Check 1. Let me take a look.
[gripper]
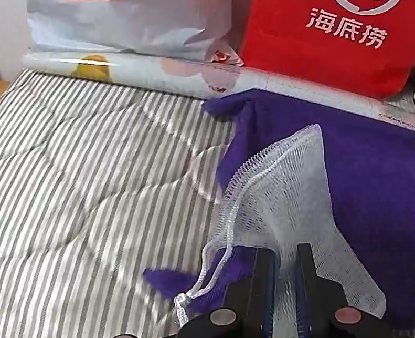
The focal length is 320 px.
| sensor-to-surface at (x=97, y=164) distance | 29 cm. |
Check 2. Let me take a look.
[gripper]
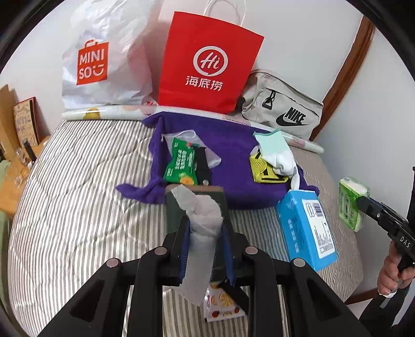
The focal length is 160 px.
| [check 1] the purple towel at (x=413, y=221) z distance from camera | 28 cm. |
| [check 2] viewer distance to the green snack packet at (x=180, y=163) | 28 cm. |
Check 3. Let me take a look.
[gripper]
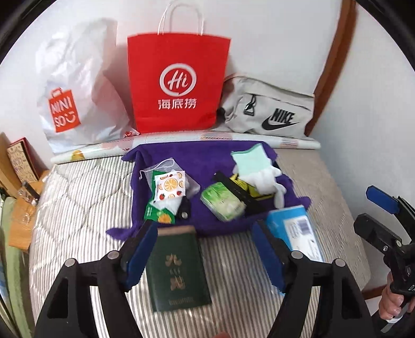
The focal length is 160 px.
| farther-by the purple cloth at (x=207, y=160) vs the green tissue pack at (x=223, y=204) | 11 cm. |
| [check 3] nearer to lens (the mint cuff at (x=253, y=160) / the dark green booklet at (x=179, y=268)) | The dark green booklet. |
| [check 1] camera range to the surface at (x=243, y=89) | 32 cm. |
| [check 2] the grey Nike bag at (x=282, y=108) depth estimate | 42 cm. |
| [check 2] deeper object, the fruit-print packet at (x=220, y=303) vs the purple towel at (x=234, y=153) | The purple towel. |
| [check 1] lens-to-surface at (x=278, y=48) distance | 37 cm. |
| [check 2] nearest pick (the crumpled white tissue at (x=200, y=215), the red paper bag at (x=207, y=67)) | The crumpled white tissue. |
